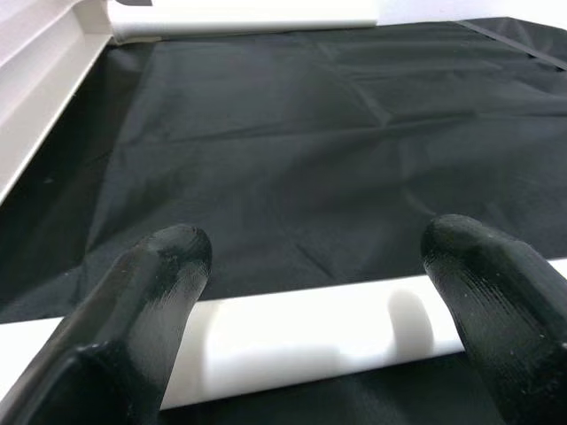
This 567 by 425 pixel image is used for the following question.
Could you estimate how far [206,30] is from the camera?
1.641 ft

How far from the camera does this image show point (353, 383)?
4.88 inches

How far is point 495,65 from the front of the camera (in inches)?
16.92

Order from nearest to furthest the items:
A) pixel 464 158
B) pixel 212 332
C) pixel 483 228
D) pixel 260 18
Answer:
1. pixel 483 228
2. pixel 212 332
3. pixel 464 158
4. pixel 260 18

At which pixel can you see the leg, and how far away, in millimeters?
[292, 332], 118 millimeters

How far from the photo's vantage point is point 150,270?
0.070 m

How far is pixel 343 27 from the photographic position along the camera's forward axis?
558mm

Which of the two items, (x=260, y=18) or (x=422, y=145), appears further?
(x=260, y=18)

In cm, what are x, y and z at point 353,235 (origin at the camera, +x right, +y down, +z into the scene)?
(3.7, 1.2, 19.5)

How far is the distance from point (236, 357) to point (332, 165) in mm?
162

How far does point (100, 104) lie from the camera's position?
0.327 meters

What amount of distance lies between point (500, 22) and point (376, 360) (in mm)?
673

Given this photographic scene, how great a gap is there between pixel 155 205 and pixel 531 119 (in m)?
0.320

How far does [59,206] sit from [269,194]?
0.402 feet

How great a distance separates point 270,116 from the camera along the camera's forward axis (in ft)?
0.998

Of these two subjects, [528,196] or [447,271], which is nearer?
[447,271]

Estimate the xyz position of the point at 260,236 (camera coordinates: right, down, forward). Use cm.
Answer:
(-1.2, 1.3, 19.1)

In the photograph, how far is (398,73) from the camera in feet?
1.305
